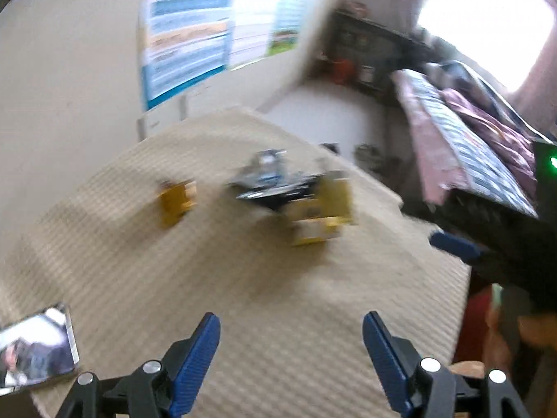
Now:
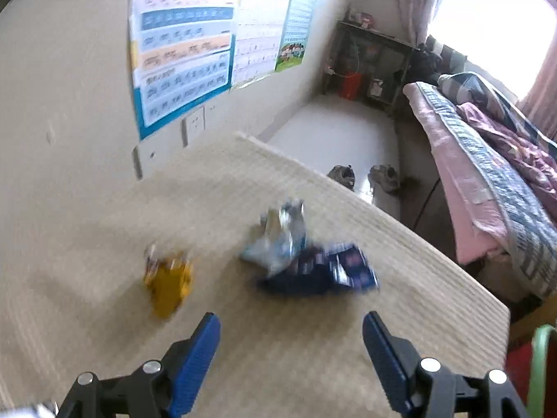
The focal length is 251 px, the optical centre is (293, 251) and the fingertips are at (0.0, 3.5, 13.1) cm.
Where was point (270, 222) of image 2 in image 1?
[257, 160]
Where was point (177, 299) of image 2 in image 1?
[182, 213]
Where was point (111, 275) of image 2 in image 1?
[126, 200]
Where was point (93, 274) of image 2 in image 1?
[111, 200]
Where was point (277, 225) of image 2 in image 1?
[262, 162]
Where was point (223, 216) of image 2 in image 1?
[220, 160]
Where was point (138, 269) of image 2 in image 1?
[150, 195]
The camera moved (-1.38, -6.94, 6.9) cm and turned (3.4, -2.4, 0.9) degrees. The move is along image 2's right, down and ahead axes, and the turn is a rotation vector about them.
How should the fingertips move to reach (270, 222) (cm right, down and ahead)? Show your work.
In image 1: (257, 160)
Lens distortion: too large to triangulate
Depth by eye ≈ 24.4 cm
Right of the camera = (x − centre x) × depth / focal length = (270 − 293) × 24.4 / 251 = -2.2 cm
Down from the camera = (y − centre y) × depth / focal length = (222 − 251) × 24.4 / 251 = -2.8 cm
Offset = (right, down, depth) − fingertips = (-2.2, -2.8, 24.4) − (0.0, 3.5, 13.1) = (-2.2, -6.3, 11.3) cm
If I closed now, would that point be between the fingertips? no
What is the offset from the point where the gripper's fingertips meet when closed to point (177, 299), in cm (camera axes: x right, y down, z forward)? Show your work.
In image 1: (182, 213)
Lens distortion: too large to triangulate
Depth by eye ≈ 19.1 cm
Right of the camera ≈ -9.6 cm
Down from the camera ≈ 4.0 cm
Offset = (right, down, depth) − fingertips = (-9.6, 4.0, 19.1) − (0.0, 3.5, 13.1) = (-9.6, 0.5, 6.0) cm
If I closed now, would that point be between the fingertips? no
